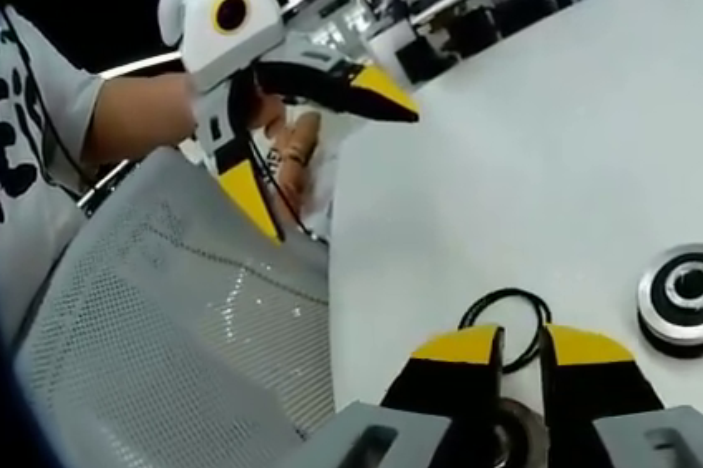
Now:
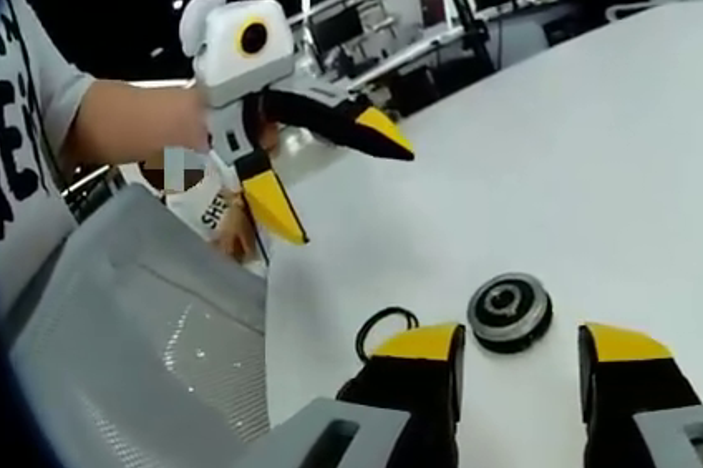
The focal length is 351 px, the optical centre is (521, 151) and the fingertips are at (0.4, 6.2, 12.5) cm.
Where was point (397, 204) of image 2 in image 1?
[455, 157]
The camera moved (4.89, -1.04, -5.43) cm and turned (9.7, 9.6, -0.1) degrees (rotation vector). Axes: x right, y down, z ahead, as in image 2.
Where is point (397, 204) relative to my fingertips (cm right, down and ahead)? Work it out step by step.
Same point in image 1: (455, 157)
Lens distortion: too large to triangulate
Estimated depth: about 33.3 cm
Right of the camera: about -12.5 cm
Down from the camera: about 5.4 cm
From the fingertips = (right, down, depth) - fingertips = (-12.5, 5.4, 33.3) - (0.4, 6.2, 12.5) = (-12.9, -0.8, 20.8) cm
Is that point where the fingertips would close? no
